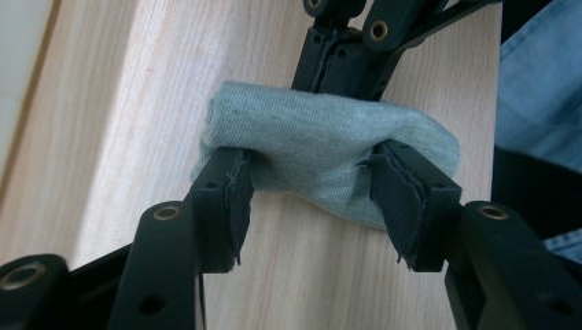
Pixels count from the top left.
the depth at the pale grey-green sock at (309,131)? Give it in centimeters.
It's roughly 8.0 centimeters from the lens.
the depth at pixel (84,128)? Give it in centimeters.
It's roughly 14.5 centimeters from the lens.
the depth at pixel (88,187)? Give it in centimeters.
It's roughly 14.0 centimeters from the lens.
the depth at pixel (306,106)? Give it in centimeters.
It's roughly 7.9 centimeters from the lens.
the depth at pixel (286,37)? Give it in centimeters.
It's roughly 14.2 centimeters from the lens.
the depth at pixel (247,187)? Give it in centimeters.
It's roughly 8.7 centimeters from the lens.
